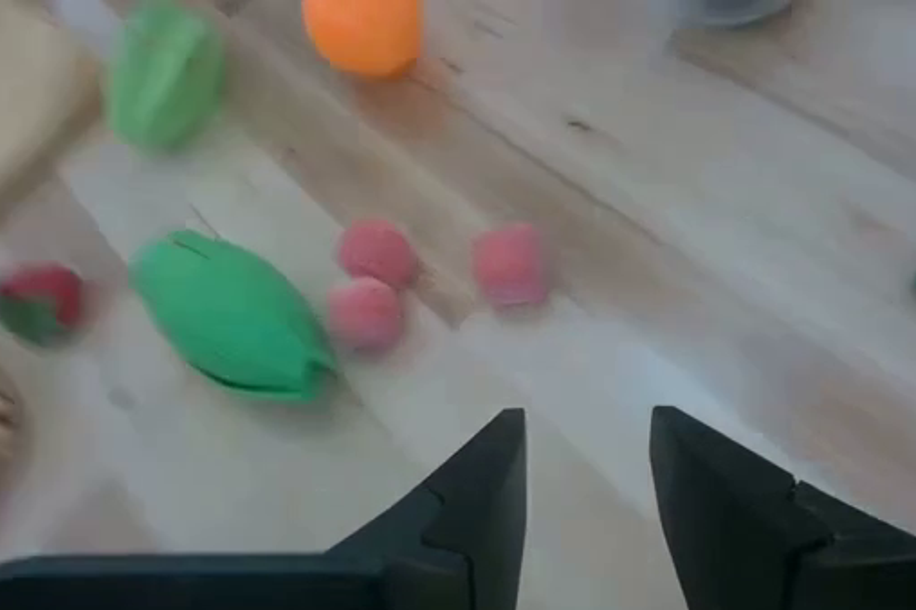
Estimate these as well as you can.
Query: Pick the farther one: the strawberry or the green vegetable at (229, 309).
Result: the strawberry
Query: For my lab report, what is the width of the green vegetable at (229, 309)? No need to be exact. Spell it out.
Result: five centimetres
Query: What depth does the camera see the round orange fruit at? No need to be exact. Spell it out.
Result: twenty-six centimetres
